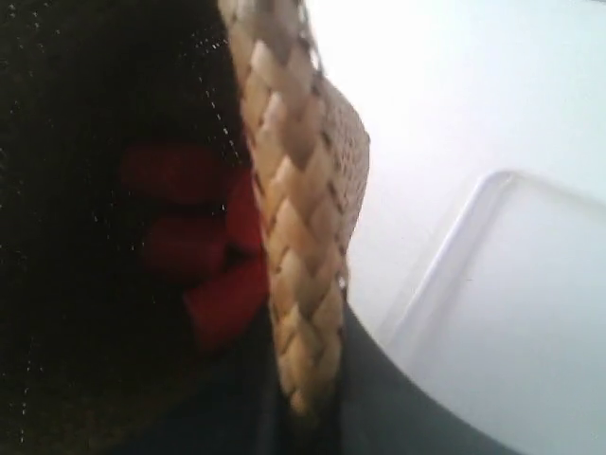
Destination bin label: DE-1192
Query: Tell me the distance between the camera and the surface at (499, 40).
Result: Depth: 51.1 centimetres.
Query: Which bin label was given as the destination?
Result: The destination bin label is DE-1192.
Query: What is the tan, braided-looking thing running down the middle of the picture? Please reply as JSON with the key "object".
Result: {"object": "woven rim of a basket"}
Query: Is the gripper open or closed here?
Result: I can't tell, because the gripper's jaws can't be clearly made out in this photo.
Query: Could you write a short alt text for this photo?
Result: A blurry close-up of a woven rim beside a white surface, with several red objects in the dark area to the left.
Query: How far from the white tray located at (530, 313) is the surface at (539, 32)?
Result: They're about 31.9 centimetres apart.
Query: For the surface at (531, 354) and the surface at (539, 32), whose distance to the camera is larger?
Result: The surface at (539, 32) is the more distant one.
